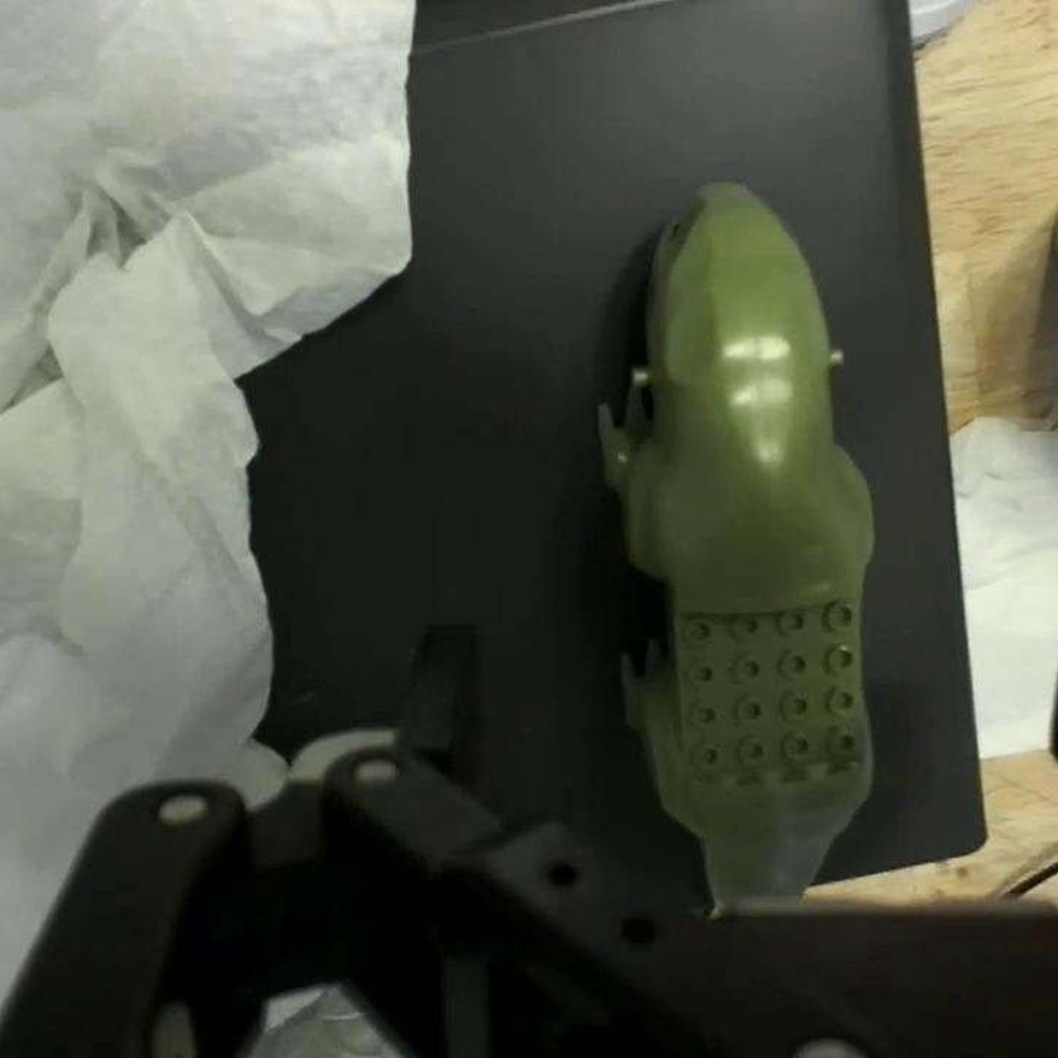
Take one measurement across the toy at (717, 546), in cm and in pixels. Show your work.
True size ≈ 4.5 cm
Edges: (627, 555), (872, 532)
Apparent size = sqrt((872 - 627)^2 + (555 - 532)^2) = 246 px
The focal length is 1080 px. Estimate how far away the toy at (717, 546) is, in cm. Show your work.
Distance from the camera = focal length * true size / apparent size = 1080 * 4.5 / 246 = 19.8 cm
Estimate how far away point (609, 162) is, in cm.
20.8
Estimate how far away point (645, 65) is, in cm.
20.3
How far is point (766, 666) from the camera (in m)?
0.198
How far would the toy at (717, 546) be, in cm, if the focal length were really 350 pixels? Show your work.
Distance from the camera = focal length * true size / apparent size = 350 * 4.5 / 246 = 6.4 cm
